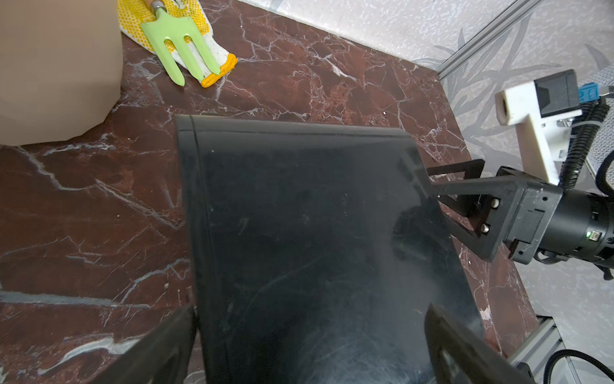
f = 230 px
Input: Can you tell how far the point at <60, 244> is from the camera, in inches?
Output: Looks like 8.5 inches.
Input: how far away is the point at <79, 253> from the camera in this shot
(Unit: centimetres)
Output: That's 21.9 centimetres.
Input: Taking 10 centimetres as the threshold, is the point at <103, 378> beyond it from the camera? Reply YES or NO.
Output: NO
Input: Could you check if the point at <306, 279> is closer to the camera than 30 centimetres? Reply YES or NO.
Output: YES
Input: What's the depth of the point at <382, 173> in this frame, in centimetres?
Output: Its depth is about 17.6 centimetres.
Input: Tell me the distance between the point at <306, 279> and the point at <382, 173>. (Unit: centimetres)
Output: Roughly 9.9 centimetres.
